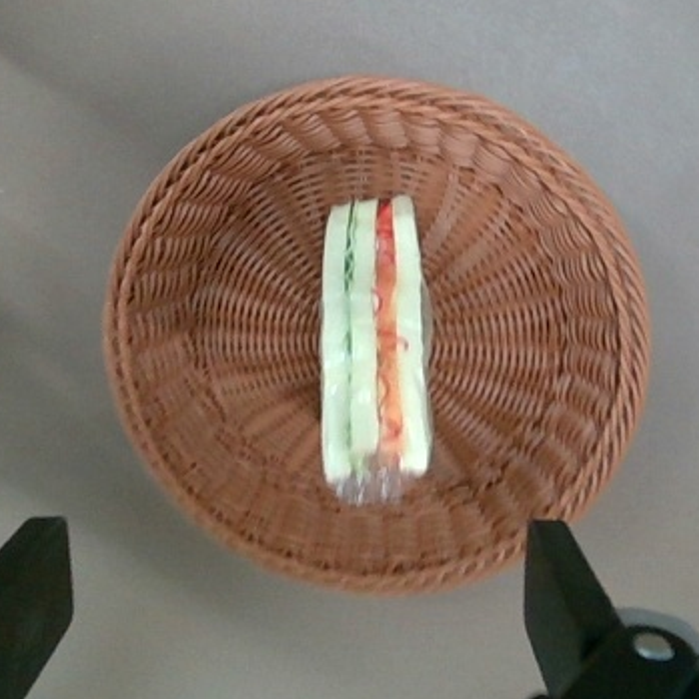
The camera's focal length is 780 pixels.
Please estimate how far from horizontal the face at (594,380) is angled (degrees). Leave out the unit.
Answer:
64
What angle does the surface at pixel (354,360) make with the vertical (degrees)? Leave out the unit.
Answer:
45
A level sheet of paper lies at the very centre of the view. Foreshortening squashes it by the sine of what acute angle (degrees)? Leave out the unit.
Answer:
69
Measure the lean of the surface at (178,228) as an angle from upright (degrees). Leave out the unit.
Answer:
29
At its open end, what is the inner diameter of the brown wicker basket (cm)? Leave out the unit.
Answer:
27.4
